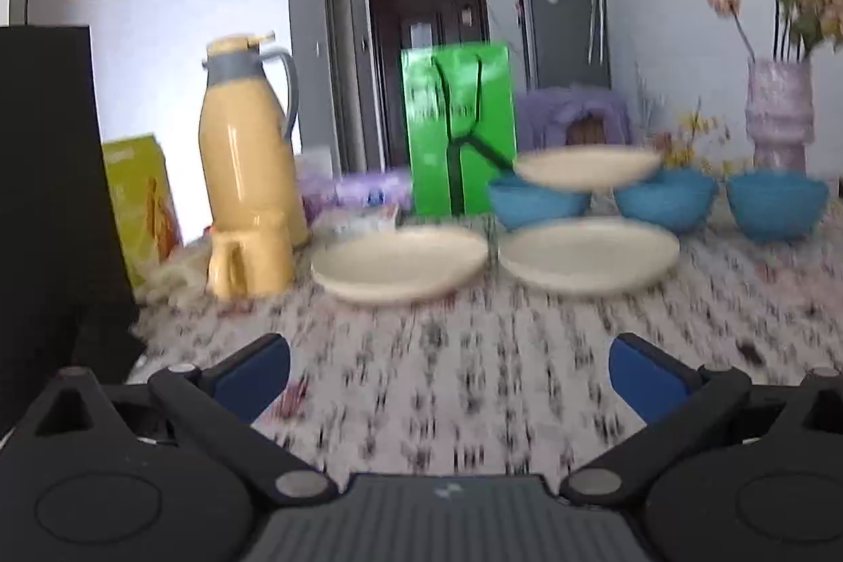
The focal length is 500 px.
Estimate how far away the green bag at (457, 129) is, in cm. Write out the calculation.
Physical size: about 17.4 cm
Edge pixels: (407, 134), (513, 124)
Size in the image = sqrt((513 - 407)^2 + (134 - 124)^2) = 106 px
Distance = focal length * physical size / size in the image = 500 * 17.4 / 106 = 82.1 cm
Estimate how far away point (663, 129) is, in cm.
237.8
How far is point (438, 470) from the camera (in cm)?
26.3
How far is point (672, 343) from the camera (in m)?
0.369
